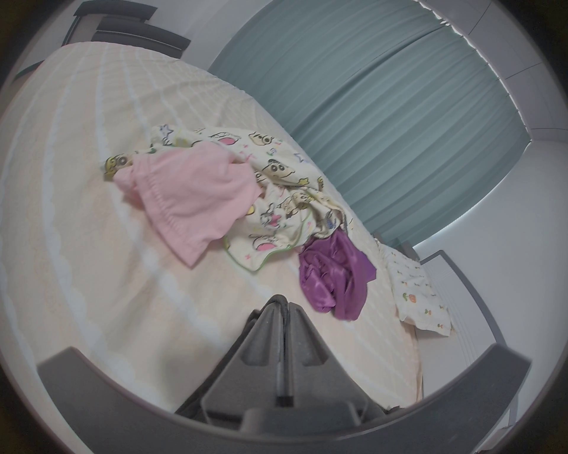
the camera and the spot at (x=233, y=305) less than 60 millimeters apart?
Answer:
No.
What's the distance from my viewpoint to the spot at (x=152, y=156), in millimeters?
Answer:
113 millimeters.
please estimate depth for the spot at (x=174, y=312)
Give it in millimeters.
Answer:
103 millimeters.
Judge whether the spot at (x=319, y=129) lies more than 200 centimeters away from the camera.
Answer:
No.
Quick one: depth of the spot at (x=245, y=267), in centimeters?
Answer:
18.1 centimeters.
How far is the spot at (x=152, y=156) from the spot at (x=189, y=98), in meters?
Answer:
0.377 meters.
